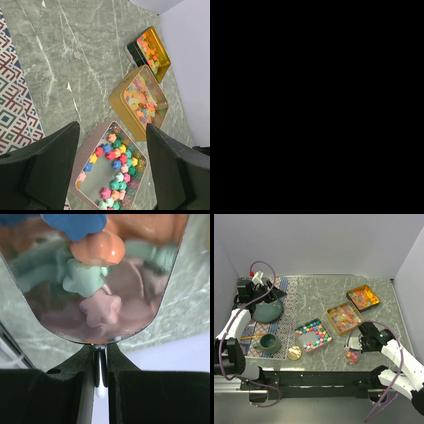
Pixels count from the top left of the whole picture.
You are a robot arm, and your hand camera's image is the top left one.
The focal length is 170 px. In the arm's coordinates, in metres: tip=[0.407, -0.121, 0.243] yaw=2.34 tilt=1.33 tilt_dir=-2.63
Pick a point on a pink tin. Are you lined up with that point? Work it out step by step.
Pink tin: pixel (111, 175)
Where the gripper would land if lowered straight down: (24, 145)
Gap right in the image: about 0.217 m
Gap up in the image: about -0.054 m
Image right, in the arm's axes = (cos(yaw), sin(yaw)) = (cos(2.34), sin(2.34)) = (-0.696, 0.718)
Image up, in the arm's axes = (-sin(yaw), cos(yaw)) = (-0.718, -0.696)
Move = gap right * image right + gap up * image up = 0.217 * (-0.696, 0.718) + (-0.054) * (-0.718, -0.696) = (-0.112, 0.193) m
Target = tip + move = (0.407, -0.121) + (-0.112, 0.193) = (0.295, 0.072) m
Distance to move = sqrt((-0.112)^2 + 0.193^2) = 0.223 m
Lined up (within 0.02 m)? 0.223 >= 0.02, so no
